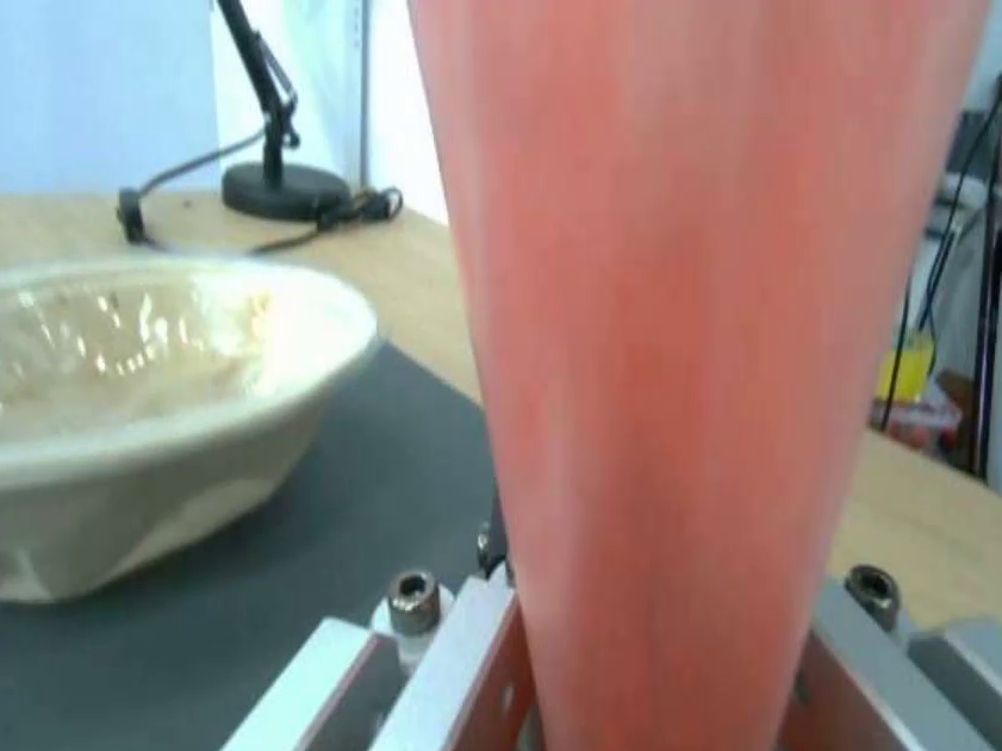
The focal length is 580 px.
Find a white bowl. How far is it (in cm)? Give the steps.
Location: (153, 389)
Endpoints: (176, 258), (176, 547)
Apparent size = 547 - 258 = 289 px
Actual size: about 12.5 cm
Distance from the camera = focal length * actual size / apparent size = 580 * 12.5 / 289 = 25.1 cm
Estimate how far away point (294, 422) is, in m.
0.240
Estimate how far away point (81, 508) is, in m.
0.194
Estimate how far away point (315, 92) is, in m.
0.875
